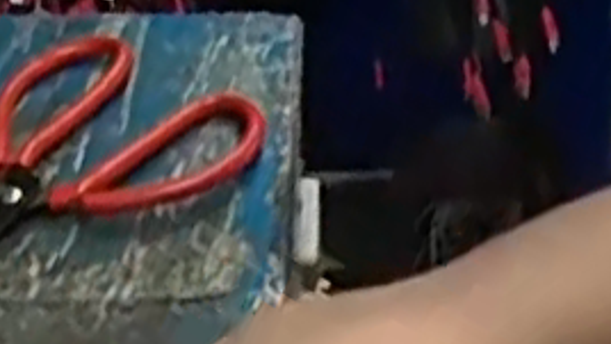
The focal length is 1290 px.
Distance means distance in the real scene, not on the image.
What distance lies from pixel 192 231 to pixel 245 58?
10.3 cm

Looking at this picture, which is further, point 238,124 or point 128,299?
point 238,124

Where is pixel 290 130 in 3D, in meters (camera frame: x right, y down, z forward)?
(-0.005, -0.015, 0.463)

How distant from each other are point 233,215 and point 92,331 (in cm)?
6.5

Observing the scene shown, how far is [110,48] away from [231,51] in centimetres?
4.7

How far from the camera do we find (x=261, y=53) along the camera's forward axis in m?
0.501

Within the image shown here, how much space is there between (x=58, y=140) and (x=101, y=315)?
90mm

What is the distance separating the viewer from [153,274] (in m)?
0.401

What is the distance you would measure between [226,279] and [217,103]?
74 millimetres

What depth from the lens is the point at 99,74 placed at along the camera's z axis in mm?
485

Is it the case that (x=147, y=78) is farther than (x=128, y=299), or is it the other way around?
(x=147, y=78)

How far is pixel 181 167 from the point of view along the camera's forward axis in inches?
17.51

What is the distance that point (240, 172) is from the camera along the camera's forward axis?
43.2 cm

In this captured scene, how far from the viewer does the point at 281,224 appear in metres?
0.424

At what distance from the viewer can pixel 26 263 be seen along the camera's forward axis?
40.7cm

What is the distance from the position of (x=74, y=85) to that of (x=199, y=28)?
0.059 m

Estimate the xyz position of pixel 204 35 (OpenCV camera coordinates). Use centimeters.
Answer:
(-4.0, -5.4, 50.8)

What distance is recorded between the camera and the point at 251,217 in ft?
1.385

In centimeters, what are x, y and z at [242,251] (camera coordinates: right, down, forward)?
(-2.0, 2.5, 41.2)

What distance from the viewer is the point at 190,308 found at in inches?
15.51
